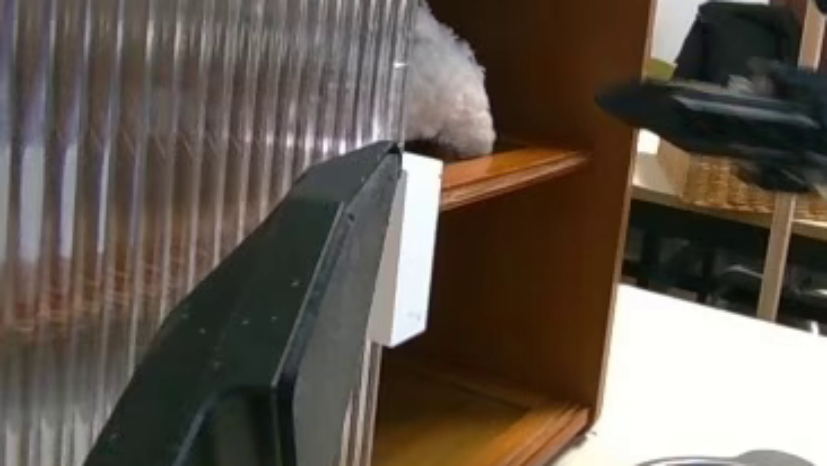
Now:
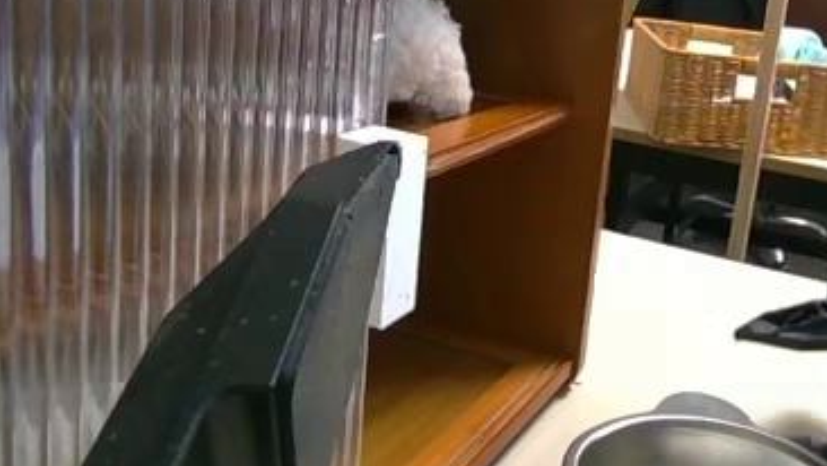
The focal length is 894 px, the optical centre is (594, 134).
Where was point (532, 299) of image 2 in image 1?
[551, 346]
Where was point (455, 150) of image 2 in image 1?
[473, 184]
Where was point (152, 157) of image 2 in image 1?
[174, 167]
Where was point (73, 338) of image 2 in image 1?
[95, 330]
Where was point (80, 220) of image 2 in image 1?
[105, 216]
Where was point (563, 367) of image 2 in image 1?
[580, 414]
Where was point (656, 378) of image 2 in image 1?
[675, 431]
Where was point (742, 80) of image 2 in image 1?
hidden
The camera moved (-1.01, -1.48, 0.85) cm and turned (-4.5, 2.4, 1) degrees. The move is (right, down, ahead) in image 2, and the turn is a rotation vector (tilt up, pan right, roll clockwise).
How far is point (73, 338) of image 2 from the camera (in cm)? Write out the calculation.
Match in image 1: (95, 330)
Lens distortion: small
Without the rotation = (95, 330) rotated by (4.5, -2.4, -1) degrees = (55, 270)
Shift in y = 270 - 338 = -68 px
Pixels from centre = 270 - 134 = 136 px
Depth = (focal length × move down - pixels from centre × move ahead) / shift = (894 × (-1.48) - 136 × 0.85) / (-68) = (-1323.12 - 115.6) / (-68) = -1438.72 / (-68) = 21.2 cm
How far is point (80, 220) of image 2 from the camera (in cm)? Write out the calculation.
Match in image 1: (105, 216)
Lens distortion: small
Without the rotation = (105, 216) rotated by (4.5, -2.4, -1) degrees = (58, 156)
Shift in y = 156 - 220 = -64 px
Pixels from centre = 156 - 134 = 22 px
Depth = (focal length × move down - pixels from centre × move ahead) / shift = (894 × (-1.48) - 22 × 0.85) / (-64) = (-1323.12 - 18.7) / (-64) = -1341.82 / (-64) = 21.0 cm
